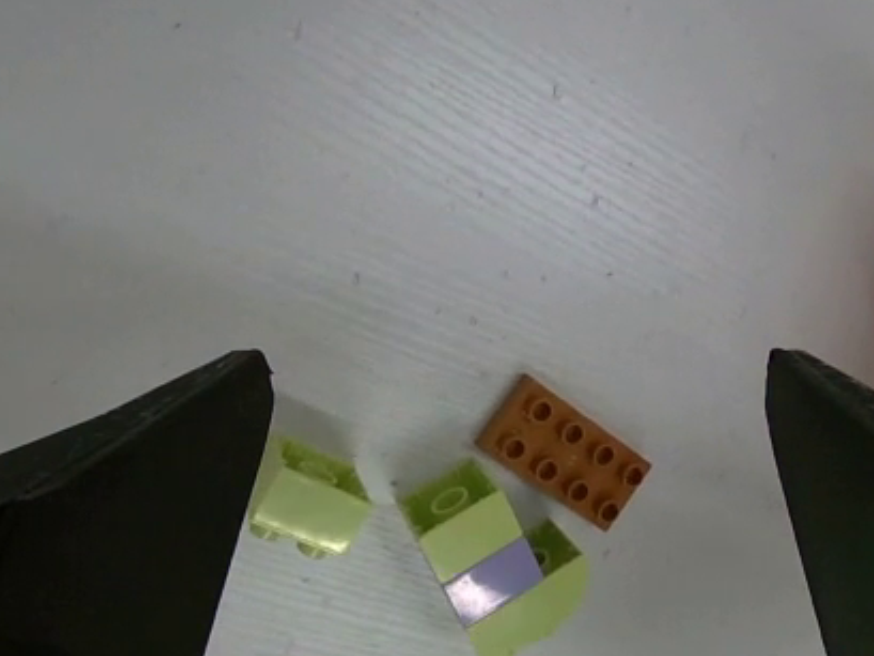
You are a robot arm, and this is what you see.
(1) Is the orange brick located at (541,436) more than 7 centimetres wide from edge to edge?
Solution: No
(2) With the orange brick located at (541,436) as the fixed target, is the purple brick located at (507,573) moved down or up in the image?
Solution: Up
